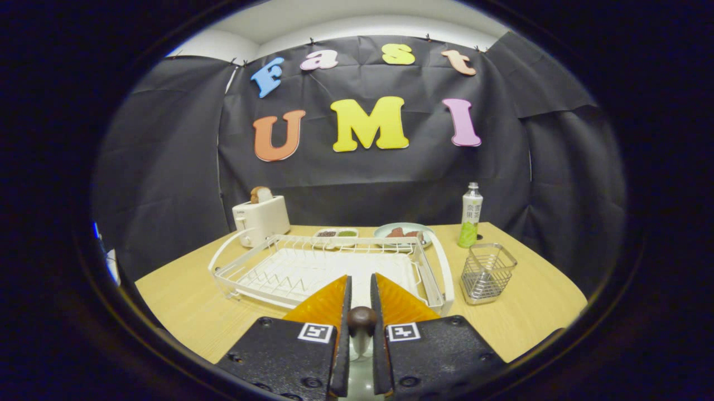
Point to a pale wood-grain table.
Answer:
(184,302)

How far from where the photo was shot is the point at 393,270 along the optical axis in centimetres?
37.4

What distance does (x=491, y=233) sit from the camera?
0.519 metres

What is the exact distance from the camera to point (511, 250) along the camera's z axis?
0.368 m

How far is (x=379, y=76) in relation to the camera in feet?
2.233

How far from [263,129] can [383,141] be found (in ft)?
2.102

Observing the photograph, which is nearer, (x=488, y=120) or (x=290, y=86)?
(x=488, y=120)

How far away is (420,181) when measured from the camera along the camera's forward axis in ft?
2.482

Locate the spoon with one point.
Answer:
(361, 318)

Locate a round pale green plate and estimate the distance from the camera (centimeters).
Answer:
[385, 231], 62.1 centimeters

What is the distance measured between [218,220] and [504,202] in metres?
1.593

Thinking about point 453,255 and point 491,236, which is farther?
point 491,236

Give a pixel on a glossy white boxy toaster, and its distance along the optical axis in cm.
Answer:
(260, 219), 49.1 cm

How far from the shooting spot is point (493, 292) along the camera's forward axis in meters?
0.207

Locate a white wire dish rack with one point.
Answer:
(290, 267)

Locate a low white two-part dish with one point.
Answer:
[336,234]

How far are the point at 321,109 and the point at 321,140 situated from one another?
0.196 m

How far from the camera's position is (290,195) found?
83.3cm

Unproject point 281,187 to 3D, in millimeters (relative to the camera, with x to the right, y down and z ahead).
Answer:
(-397, -101, 828)

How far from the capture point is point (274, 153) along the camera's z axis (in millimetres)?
794

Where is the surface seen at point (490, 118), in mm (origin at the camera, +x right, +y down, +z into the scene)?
(664, -519, 631)

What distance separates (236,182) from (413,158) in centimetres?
94.7
